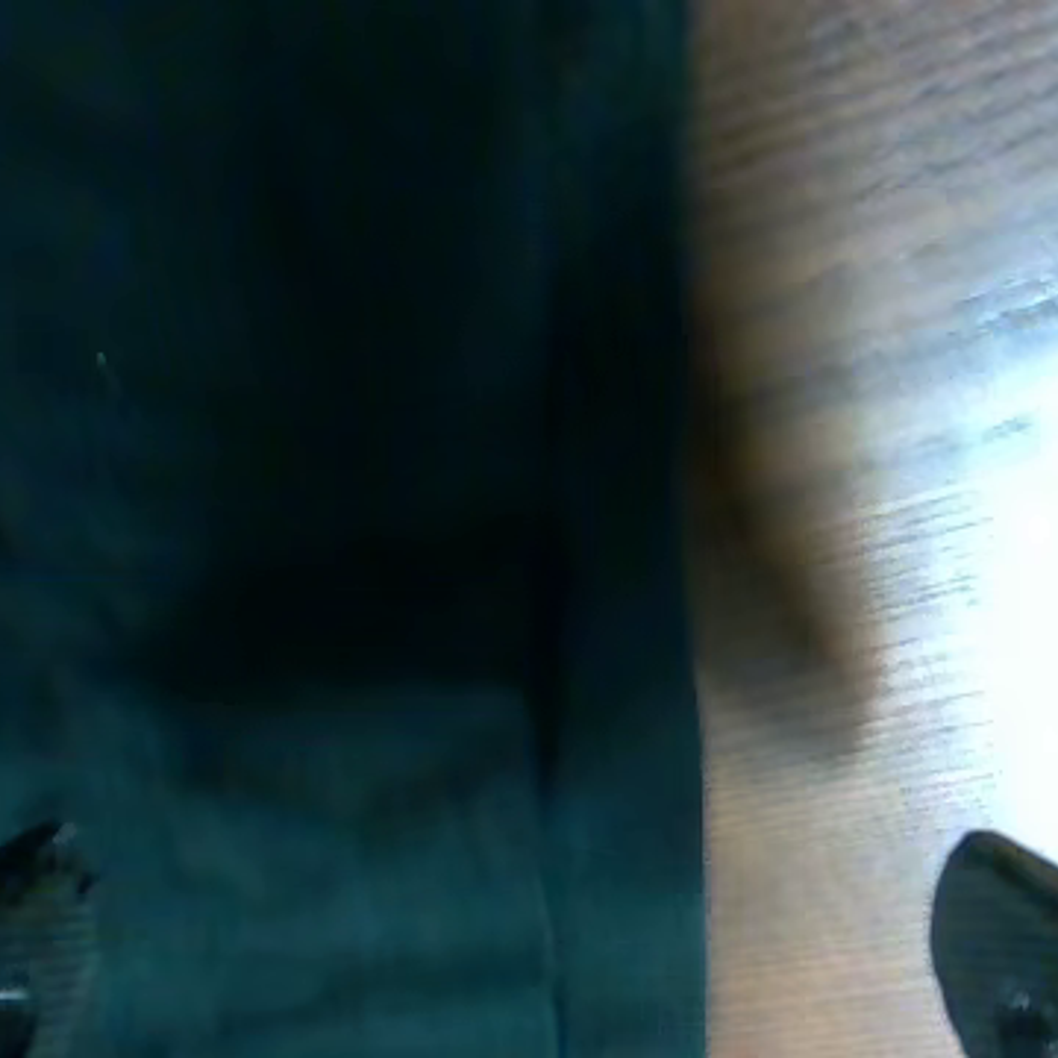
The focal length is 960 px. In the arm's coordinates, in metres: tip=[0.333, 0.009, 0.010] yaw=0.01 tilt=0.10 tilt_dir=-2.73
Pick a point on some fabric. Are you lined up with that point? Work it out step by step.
Fabric: pixel (86, 442)
Going straight down, the gripper lands at: (529, 745)
Error right in the picture ≈ -0.048 m
Error up in the picture ≈ 0.035 m
Picture right, in the arm's axes = (cos(yaw), sin(yaw)) = (cos(0.01), sin(0.01)) = (1.000, 0.010)
Picture up, in the arm's axes = (-sin(yaw), cos(yaw)) = (-0.010, 1.000)
Move = error right × picture right + error up × picture up = -0.048 × (1.000, 0.010) + 0.035 × (-0.010, 1.000) = (-0.048, 0.035) m
Goal = tip + move = (0.333, 0.009) + (-0.048, 0.035) = (0.285, 0.044) m
Distance to move = √((-0.048)² + 0.035²) = 0.059 m
Lined up (within 0.02 m)? 0.059 ≥ 0.02, so no
